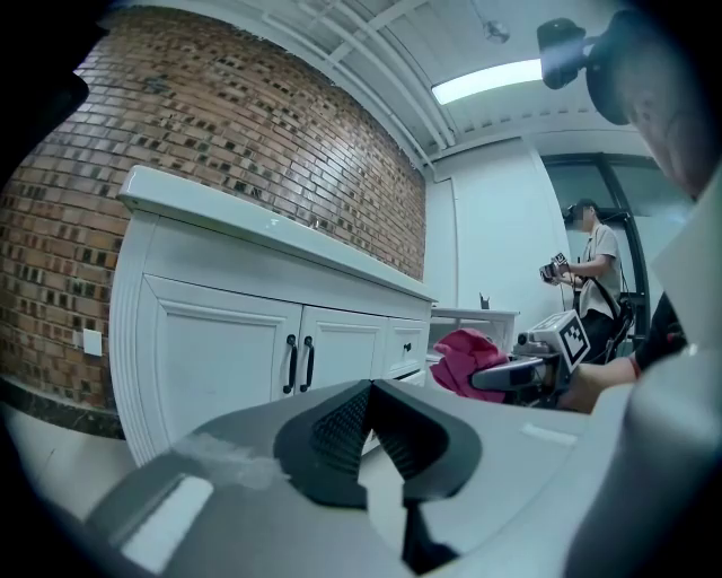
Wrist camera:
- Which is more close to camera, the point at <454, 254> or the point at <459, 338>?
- the point at <459, 338>
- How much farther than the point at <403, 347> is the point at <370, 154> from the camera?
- approx. 57.5 cm
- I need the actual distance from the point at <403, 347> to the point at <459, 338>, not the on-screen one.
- approx. 45.9 cm
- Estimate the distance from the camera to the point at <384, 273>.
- approx. 47.1 cm
